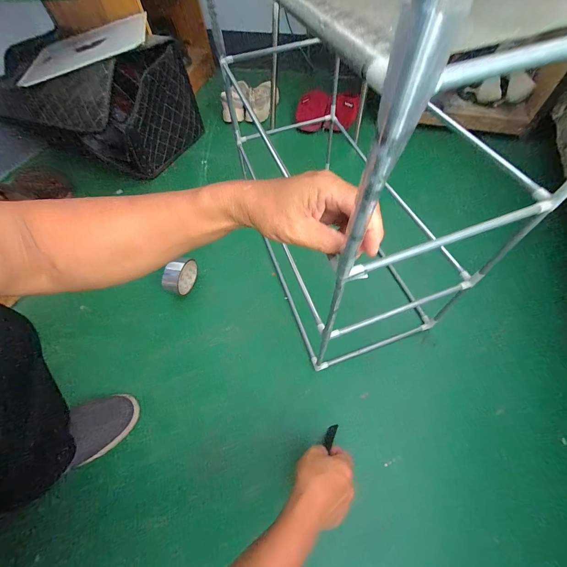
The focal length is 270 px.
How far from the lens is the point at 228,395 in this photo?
56.2cm

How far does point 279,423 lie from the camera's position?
20.83 inches

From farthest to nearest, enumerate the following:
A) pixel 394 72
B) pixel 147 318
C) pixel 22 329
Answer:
1. pixel 147 318
2. pixel 22 329
3. pixel 394 72

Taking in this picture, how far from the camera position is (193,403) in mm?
555

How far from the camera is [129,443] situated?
20.57 inches

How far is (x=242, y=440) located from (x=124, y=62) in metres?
0.985

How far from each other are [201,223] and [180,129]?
3.048ft

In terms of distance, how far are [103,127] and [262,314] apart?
0.716 meters

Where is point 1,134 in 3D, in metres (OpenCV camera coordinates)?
(-0.997, -0.526, 0.952)

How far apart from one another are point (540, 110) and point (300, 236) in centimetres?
114.6

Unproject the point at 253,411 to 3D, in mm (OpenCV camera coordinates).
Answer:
(-61, 257, 541)

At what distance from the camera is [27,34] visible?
3.193 ft

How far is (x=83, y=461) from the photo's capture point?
0.495 meters

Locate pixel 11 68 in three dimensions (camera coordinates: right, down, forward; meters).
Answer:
(-0.995, -0.784, 0.983)

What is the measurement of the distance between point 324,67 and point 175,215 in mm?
1254

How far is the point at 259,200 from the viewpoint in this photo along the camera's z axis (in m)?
0.256

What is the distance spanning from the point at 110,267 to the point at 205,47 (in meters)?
1.448

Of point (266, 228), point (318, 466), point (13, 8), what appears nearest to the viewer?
point (266, 228)

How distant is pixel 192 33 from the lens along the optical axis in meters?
1.157

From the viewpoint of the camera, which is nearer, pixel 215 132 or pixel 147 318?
pixel 147 318

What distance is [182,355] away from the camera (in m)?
0.632

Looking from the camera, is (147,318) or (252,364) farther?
(147,318)

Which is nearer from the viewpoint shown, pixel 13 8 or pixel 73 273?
pixel 73 273
